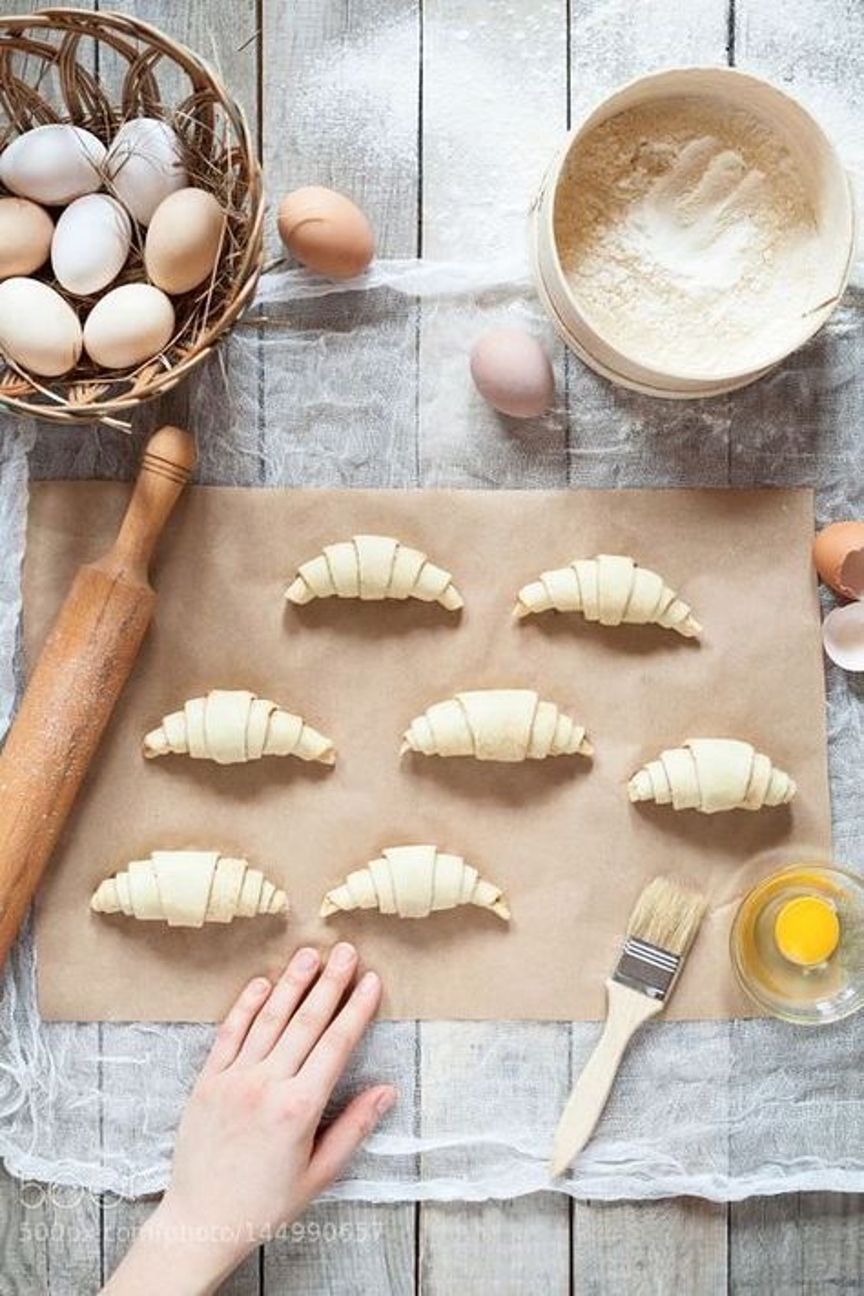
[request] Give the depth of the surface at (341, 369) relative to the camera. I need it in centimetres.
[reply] 108.0 cm
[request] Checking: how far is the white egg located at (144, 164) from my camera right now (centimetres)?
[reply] 98.9 cm
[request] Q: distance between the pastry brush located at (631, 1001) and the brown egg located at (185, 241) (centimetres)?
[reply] 49.0 cm
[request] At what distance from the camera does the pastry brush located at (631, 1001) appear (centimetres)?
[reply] 107.8 cm
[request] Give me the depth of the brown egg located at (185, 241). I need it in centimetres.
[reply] 97.6 cm
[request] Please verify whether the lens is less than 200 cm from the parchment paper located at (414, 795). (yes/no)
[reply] yes
